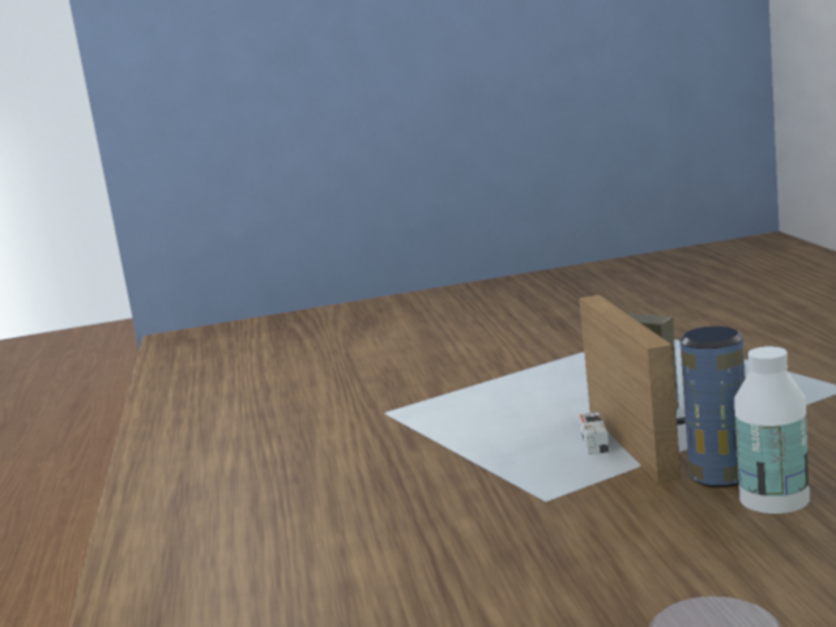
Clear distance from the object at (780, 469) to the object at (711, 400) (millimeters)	8mm
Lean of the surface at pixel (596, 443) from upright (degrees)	0 degrees
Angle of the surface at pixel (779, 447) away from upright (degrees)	0 degrees
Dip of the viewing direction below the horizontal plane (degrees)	15 degrees
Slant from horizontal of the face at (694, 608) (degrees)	0 degrees
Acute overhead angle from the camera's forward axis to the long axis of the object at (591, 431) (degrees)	3 degrees
